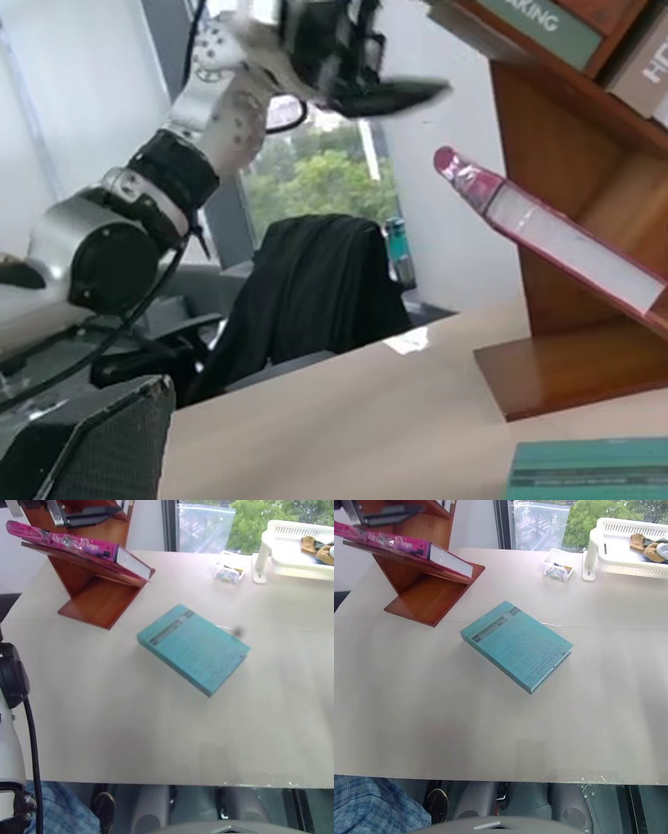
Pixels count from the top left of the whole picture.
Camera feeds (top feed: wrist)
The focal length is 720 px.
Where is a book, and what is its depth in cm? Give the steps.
Location: (538, 234)
Opposite edges: (533, 250), (557, 212)
Size in pixels = sqrt((557 - 533)^2 + (250 - 212)^2) = 45 px
True size: about 3.1 cm
Depth = focal length * true size / size in pixels = 720 * 3.1 / 45 = 49.6 cm
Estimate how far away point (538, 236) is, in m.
0.50
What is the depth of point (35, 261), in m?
0.46
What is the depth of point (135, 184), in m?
0.48
